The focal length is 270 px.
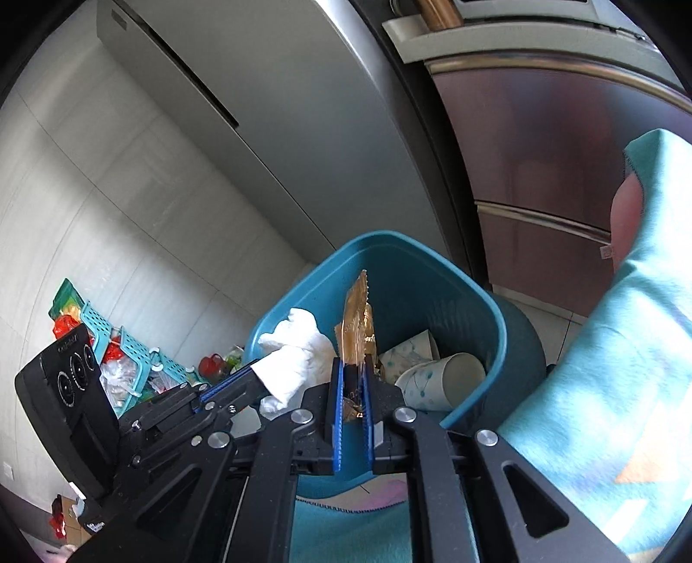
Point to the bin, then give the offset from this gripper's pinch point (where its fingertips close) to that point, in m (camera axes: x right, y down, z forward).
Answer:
(489,312), offset (0.095, -0.028, 0.034)

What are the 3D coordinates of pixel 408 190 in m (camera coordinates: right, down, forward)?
(0.125, -0.226, 0.505)

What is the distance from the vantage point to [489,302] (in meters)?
0.16

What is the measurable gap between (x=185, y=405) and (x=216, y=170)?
1.12 meters

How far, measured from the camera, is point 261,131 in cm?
57.0

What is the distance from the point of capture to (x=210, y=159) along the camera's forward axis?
0.90m

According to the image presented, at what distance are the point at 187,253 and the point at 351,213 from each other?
750mm

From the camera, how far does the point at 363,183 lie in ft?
1.88

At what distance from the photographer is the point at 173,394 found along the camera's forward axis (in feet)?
0.52

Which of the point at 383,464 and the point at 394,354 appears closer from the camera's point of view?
the point at 383,464

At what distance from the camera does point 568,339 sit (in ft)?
1.82

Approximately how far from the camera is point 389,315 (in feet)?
1.12

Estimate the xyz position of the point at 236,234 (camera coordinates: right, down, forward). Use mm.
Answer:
(-510, -300, 1118)

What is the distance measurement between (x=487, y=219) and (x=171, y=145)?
3.841 ft

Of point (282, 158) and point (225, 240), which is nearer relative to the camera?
point (282, 158)

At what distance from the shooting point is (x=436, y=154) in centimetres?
45.3

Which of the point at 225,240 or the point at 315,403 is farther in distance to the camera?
the point at 225,240

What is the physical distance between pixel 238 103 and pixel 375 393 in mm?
722
